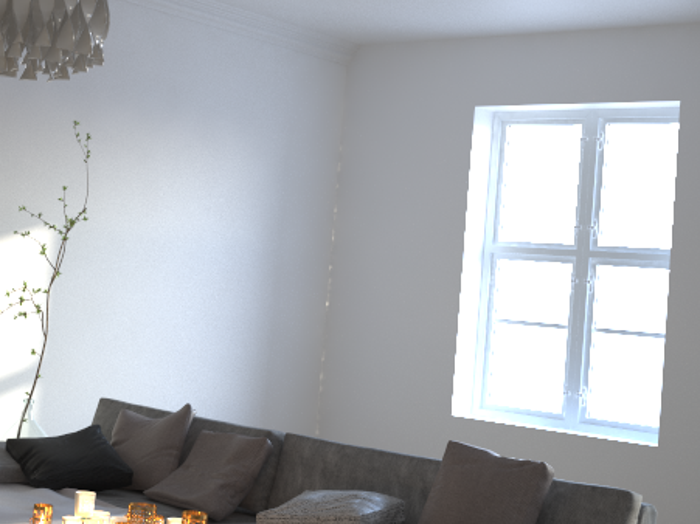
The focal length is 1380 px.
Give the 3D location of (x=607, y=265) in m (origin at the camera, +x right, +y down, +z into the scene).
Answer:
(1.36, 0.02, 7.41)

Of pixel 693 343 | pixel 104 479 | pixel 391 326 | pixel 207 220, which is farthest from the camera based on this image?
pixel 391 326

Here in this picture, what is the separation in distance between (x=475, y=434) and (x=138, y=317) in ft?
6.36

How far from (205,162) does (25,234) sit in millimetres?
1446

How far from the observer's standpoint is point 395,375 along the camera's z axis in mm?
7892

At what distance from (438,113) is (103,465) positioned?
3.31 meters

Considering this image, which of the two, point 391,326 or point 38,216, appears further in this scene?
point 391,326

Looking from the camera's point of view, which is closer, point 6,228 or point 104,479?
point 104,479

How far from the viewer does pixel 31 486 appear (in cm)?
537

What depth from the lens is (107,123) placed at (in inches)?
267

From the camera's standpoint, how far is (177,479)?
5.42m

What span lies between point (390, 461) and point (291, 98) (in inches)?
129

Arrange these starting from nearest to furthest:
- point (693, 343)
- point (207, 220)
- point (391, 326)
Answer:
point (693, 343) < point (207, 220) < point (391, 326)

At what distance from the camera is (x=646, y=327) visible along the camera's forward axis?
726 cm

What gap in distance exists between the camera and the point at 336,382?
815cm

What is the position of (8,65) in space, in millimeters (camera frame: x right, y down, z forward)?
(-794, -456, 3140)

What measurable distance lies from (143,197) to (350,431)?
199cm

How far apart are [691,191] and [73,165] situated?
3029mm

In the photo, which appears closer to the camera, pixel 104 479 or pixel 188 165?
pixel 104 479

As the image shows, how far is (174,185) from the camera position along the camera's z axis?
23.5 feet

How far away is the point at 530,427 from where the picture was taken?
24.1 ft

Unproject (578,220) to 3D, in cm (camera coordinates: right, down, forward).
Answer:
(122, -22, 750)

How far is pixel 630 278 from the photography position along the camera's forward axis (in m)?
7.33
